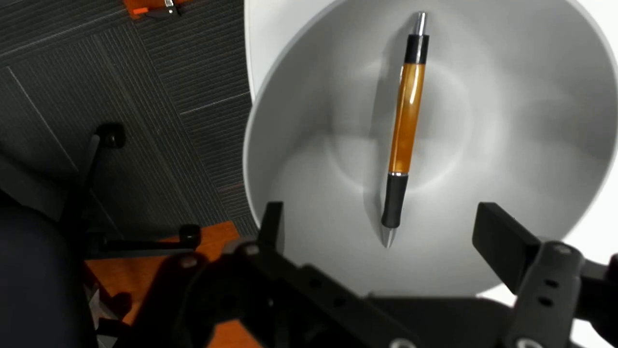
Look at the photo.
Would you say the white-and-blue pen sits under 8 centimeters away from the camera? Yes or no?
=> I can't see the white-and-blue pen here.
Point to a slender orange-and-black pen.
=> (408, 119)
